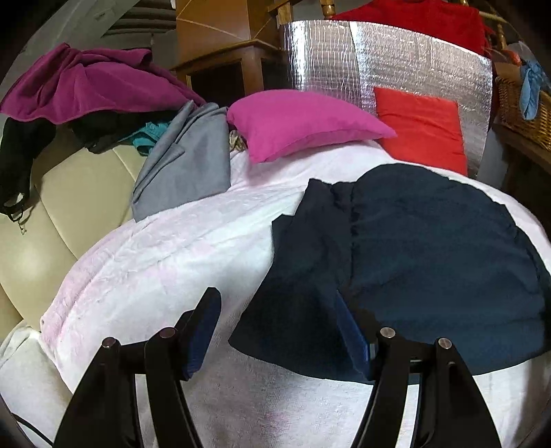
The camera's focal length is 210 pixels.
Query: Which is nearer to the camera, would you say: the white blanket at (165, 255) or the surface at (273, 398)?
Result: the surface at (273, 398)
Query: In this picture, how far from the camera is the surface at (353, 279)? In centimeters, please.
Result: approximately 17.7 centimeters
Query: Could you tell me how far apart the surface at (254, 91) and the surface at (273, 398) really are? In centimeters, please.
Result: approximately 94.0 centimeters
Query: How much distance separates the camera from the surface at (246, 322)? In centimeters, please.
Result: approximately 16.1 centimeters
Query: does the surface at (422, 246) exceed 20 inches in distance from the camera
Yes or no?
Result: no
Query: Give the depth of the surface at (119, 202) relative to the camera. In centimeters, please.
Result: approximately 42.8 centimeters
